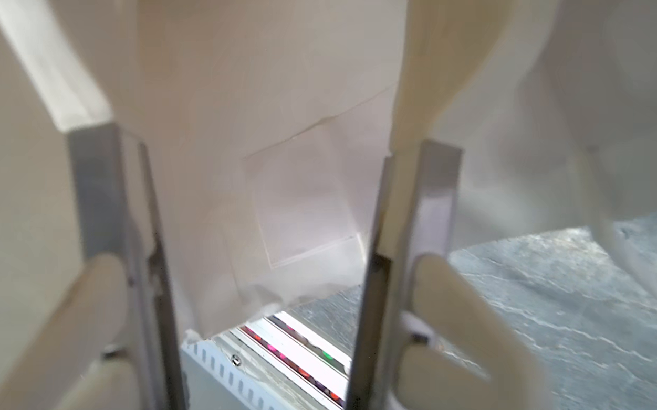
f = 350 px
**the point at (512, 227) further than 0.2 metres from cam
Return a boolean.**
False

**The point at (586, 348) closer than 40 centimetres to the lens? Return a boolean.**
True

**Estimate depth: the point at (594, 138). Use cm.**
13.2 centimetres

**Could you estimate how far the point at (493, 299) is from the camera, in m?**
0.170 metres

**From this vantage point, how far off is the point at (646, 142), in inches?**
5.0 inches

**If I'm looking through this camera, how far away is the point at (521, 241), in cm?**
15.5 centimetres

